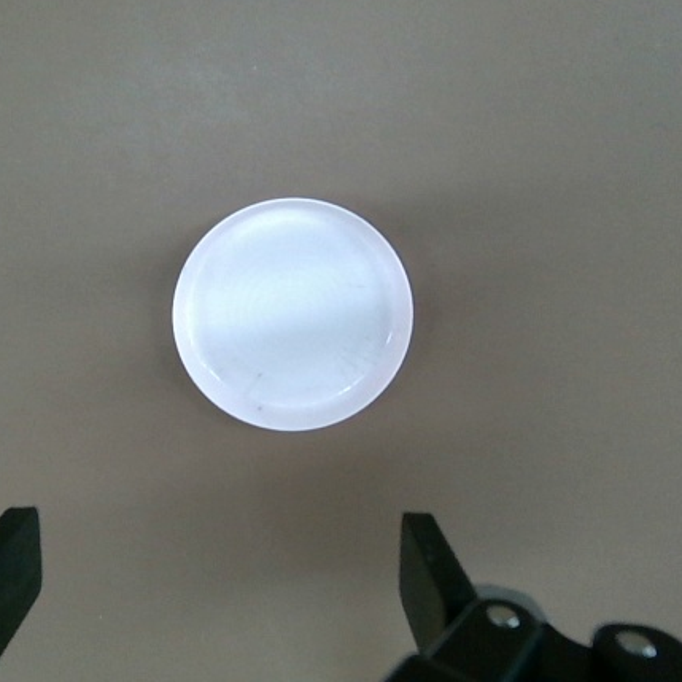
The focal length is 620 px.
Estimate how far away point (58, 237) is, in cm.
48.0
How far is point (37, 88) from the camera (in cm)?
45.6
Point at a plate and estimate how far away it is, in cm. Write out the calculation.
Position in the image: (291, 296)
Edges: (172, 314), (412, 314)
Size in pixels = 412 - 172 = 240 px
Actual size: about 18.6 cm
Depth = focal length * actual size / size in pixels = 620 * 18.6 / 240 = 48.0 cm
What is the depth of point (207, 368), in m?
0.497
